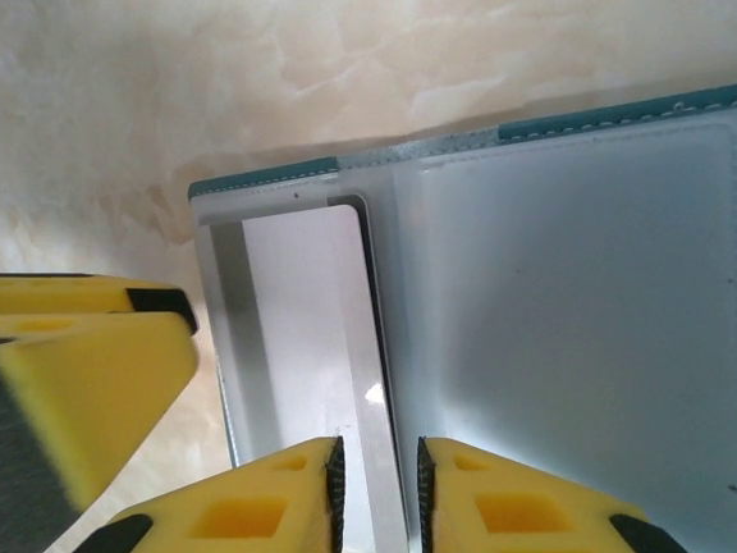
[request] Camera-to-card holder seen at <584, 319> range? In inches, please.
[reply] 3.8 inches
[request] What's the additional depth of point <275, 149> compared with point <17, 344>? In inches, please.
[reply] 1.9 inches
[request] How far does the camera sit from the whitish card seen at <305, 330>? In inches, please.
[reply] 5.1 inches
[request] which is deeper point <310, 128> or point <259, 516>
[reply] point <310, 128>
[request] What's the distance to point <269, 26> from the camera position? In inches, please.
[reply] 5.1 inches
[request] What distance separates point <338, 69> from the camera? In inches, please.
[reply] 4.7 inches
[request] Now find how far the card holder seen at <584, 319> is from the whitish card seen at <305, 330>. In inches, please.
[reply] 2.7 inches
